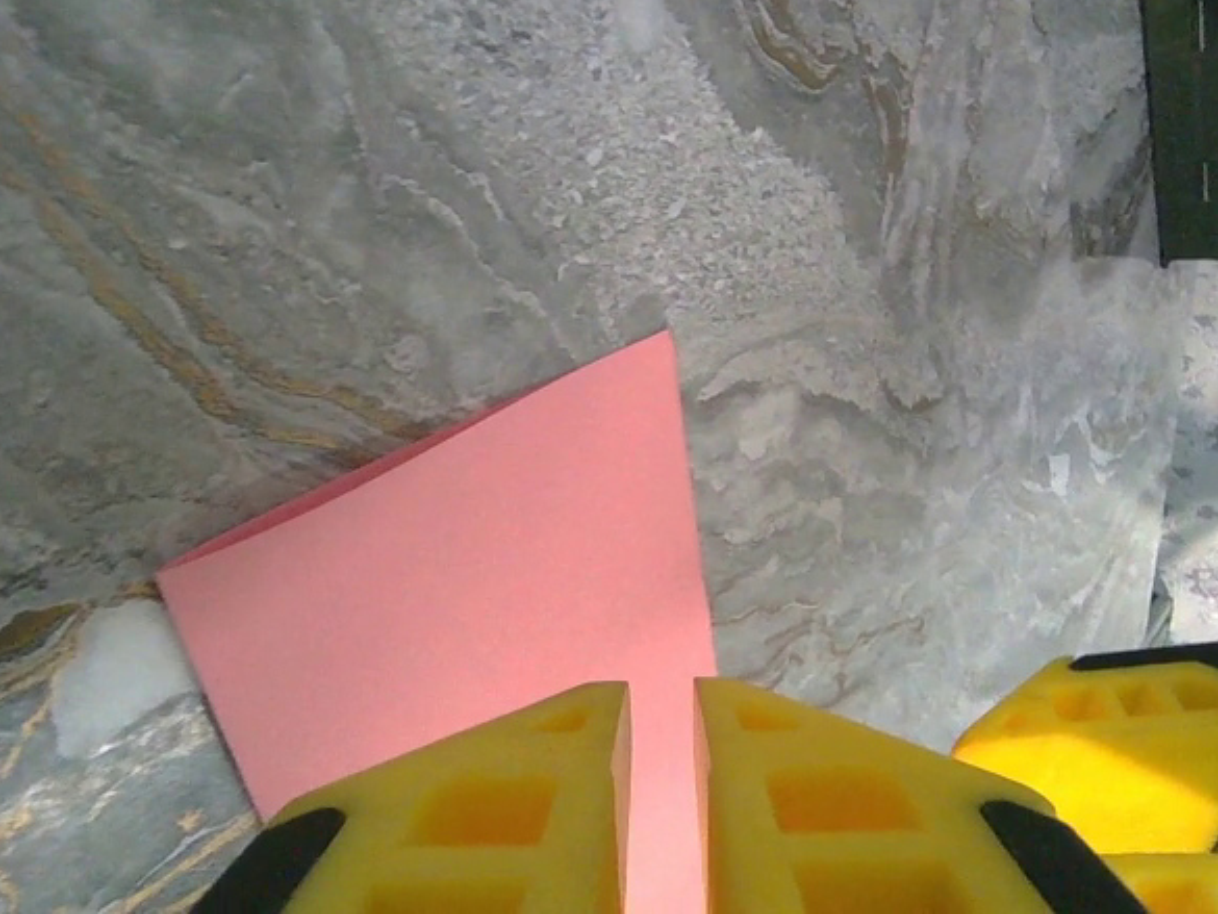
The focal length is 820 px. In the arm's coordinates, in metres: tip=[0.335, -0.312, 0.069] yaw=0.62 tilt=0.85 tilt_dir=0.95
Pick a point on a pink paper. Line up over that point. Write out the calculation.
Pink paper: at (506, 561)
Going straight down, the gripper lands at: (411, 592)
Offset right in the image ≈ 0.019 m
Offset up in the image ≈ 0.000 m
Image right, in the arm's axes = (cos(yaw), sin(yaw)) = (cos(0.62), sin(0.62)) = (0.814, 0.581)
Image up, in the arm's axes = (-sin(yaw), cos(yaw)) = (-0.581, 0.814)
Move = offset right × image right + offset up × image up = 0.019 × (0.814, 0.581) + 0.000 × (-0.581, 0.814) = (0.015, 0.011) m
Goal = tip + move = (0.335, -0.312) + (0.015, 0.011) = (0.350, -0.301) m
Length of the move = √(0.015² + 0.011²) = 0.019 m
Lined up before the move (within 0.02 m)? 0.019 < 0.02, so yes
